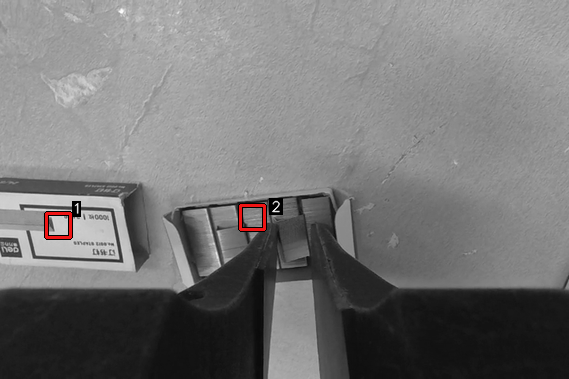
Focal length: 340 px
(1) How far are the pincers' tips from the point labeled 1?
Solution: around 0.104 meters
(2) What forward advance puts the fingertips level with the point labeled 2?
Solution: around 0.006 meters
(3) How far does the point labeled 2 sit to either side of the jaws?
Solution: left: 0.018 meters
